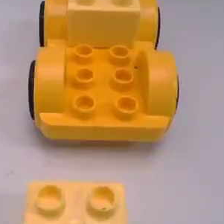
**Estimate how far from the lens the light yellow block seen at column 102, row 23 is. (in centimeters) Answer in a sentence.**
From where the picture was taken, the light yellow block seen at column 102, row 23 is about 13.2 centimeters away.

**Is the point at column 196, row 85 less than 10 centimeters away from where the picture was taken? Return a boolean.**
False

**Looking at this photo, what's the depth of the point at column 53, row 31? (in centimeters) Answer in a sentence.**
The z-distance from the camera to the point at column 53, row 31 is 14.2 centimeters.

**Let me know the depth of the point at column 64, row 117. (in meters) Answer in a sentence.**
The estimated depth of the point at column 64, row 117 from the camera is 0.112 meters.

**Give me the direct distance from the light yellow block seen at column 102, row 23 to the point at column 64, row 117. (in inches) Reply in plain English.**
Straight-line distance, the light yellow block seen at column 102, row 23 to the point at column 64, row 117: 1.9 inches.

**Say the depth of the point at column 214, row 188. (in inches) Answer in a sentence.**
From where the picture was taken, the point at column 214, row 188 is about 4.9 inches away.

